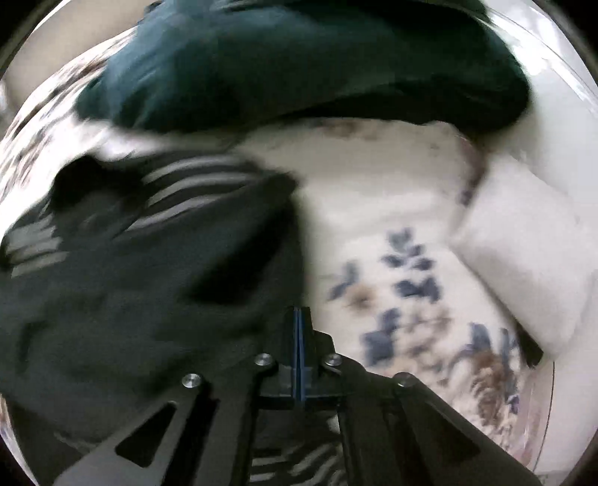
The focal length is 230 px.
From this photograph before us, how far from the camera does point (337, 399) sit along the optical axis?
0.067 meters

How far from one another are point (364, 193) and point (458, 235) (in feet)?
0.433

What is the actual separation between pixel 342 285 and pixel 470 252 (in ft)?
0.564

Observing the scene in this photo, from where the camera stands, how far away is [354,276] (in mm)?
208

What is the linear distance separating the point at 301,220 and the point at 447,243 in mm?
179

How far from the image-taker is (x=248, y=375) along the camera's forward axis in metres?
0.072

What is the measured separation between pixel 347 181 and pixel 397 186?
6.6cm

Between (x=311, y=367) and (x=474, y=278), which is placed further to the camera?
(x=474, y=278)

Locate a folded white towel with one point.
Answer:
[523,262]

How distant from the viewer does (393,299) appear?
204 millimetres

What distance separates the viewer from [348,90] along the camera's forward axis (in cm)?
20.7

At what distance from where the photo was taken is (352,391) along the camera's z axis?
0.214 feet

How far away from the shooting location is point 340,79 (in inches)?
7.50

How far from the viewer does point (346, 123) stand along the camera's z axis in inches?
10.61

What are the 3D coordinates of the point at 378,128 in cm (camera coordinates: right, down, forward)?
(12.1, -18.5, 27.5)

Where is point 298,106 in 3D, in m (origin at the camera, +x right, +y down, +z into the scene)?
(0.006, -0.173, 0.221)

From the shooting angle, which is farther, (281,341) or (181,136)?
(181,136)
